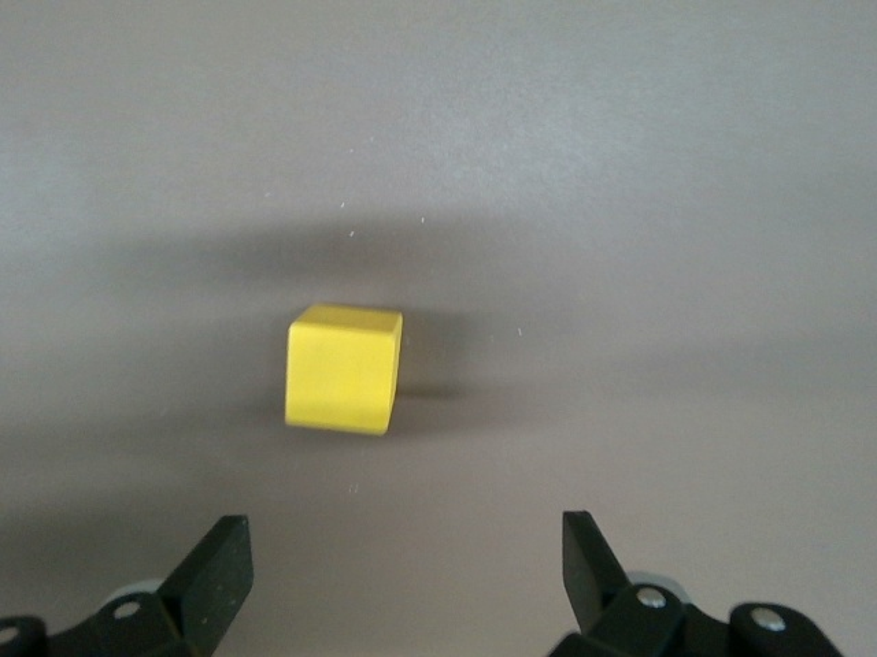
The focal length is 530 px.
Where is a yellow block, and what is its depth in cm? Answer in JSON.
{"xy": [343, 366], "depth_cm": 26.6}
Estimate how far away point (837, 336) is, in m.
0.308
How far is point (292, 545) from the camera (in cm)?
34.3
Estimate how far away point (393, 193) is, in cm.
28.9
